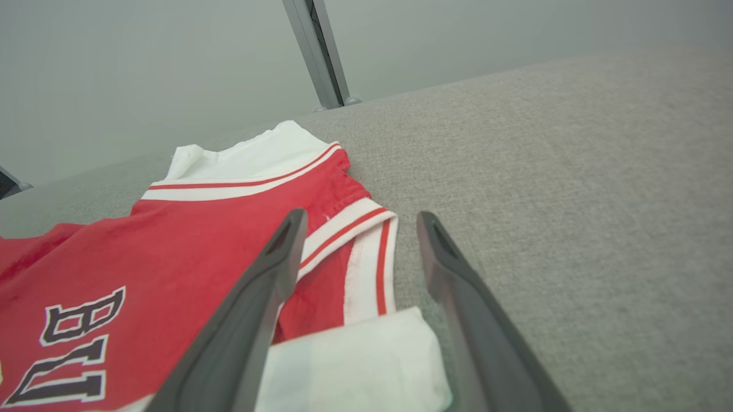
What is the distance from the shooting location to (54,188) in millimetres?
347

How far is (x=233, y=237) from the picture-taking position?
0.157 m

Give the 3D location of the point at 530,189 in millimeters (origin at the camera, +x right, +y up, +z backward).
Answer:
(87, 7, -146)

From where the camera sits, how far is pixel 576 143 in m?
0.164

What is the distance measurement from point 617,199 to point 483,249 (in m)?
0.071

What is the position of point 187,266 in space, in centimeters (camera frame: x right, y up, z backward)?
(-9.6, -3.4, -15.0)

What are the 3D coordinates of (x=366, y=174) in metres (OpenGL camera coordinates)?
(0.001, 0.019, -0.187)

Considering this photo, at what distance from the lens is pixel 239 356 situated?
0.058 m

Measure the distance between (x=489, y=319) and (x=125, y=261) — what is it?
20.0cm

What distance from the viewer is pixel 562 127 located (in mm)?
178

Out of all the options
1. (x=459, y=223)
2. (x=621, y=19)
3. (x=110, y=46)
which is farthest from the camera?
(x=110, y=46)

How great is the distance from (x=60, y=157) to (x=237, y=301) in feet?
3.355

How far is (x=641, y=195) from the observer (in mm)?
129

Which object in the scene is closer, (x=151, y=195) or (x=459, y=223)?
(x=459, y=223)

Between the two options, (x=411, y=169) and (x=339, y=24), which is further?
(x=339, y=24)

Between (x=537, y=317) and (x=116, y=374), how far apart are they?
0.585 feet

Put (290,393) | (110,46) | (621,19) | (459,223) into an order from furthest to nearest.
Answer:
(110,46)
(621,19)
(459,223)
(290,393)

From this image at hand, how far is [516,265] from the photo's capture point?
119 mm

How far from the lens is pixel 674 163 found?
13.8 centimetres

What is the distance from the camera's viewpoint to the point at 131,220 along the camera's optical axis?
18.2 cm

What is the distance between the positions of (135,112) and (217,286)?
691 millimetres

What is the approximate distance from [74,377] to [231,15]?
0.554 metres

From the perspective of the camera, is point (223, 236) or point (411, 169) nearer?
point (223, 236)
